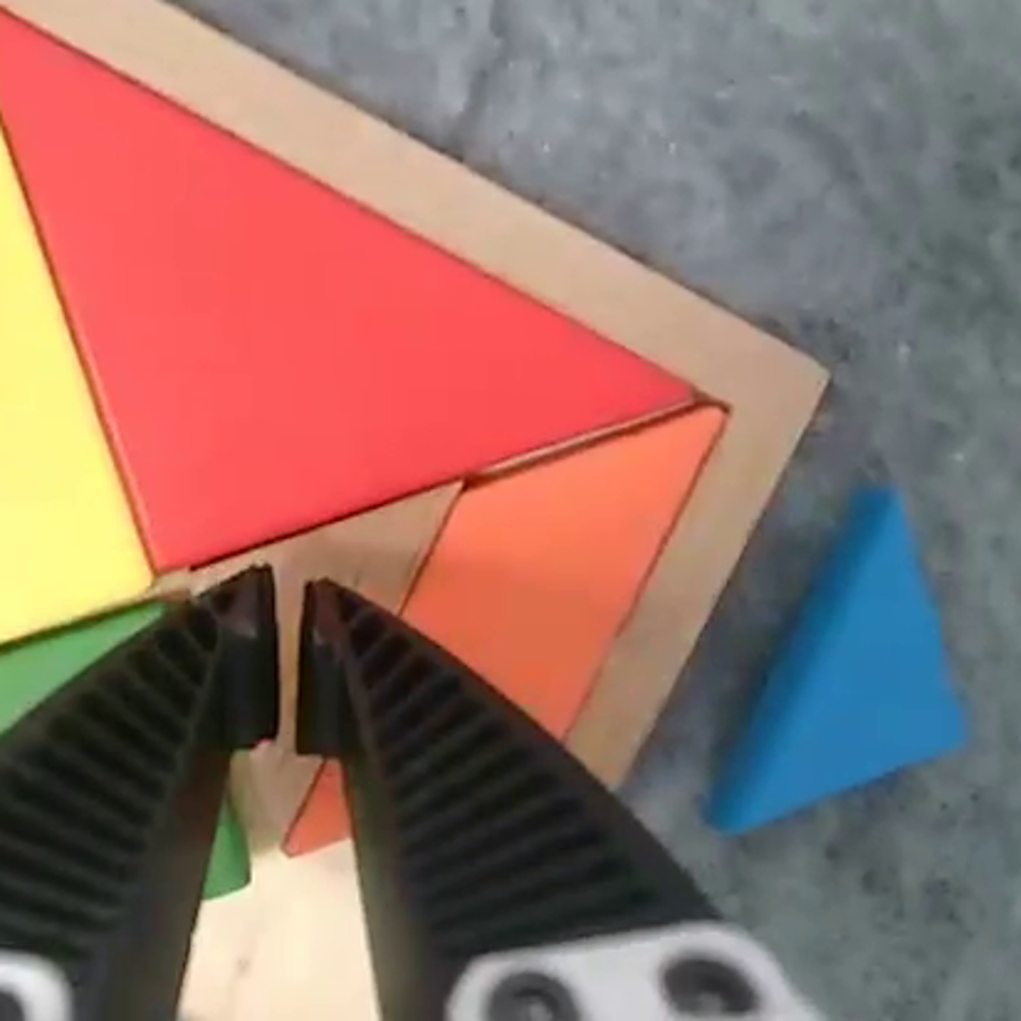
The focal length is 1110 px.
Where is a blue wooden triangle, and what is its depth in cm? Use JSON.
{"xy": [844, 676], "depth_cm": 14.1}
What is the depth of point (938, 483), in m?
0.150
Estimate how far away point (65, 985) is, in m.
0.072
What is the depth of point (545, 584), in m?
0.134
